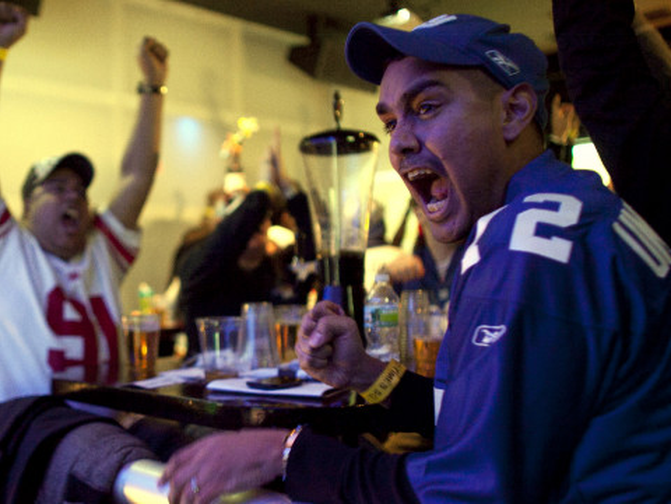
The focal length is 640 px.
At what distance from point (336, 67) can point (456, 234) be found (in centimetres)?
367

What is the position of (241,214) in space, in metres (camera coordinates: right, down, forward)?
(-0.38, -0.15, 2.55)

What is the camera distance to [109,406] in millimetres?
1443

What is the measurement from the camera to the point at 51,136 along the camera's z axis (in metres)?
4.88

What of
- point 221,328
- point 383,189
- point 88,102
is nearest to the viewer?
point 221,328

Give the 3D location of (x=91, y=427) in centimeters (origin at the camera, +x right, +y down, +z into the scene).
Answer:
(-49, 35, 126)

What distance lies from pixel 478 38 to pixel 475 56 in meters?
0.03

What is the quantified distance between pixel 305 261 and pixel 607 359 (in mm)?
1206

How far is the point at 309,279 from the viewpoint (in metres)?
1.97

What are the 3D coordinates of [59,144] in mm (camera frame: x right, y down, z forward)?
(-2174, -842, 4923)

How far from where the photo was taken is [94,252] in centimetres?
225

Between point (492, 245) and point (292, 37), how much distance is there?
5.06 metres

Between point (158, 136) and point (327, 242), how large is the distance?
132cm

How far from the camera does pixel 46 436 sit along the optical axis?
4.17 feet

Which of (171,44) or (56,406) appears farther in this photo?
(171,44)

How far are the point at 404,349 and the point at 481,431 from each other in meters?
0.83

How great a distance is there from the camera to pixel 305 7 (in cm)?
414

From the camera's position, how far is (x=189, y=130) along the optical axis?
5.82 meters

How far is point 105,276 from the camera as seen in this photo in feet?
7.41

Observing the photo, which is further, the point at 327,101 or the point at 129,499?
the point at 327,101

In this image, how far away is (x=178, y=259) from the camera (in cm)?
389

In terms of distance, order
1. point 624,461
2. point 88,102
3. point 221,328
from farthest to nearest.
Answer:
point 88,102 → point 221,328 → point 624,461

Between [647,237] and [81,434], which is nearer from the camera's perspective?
[647,237]
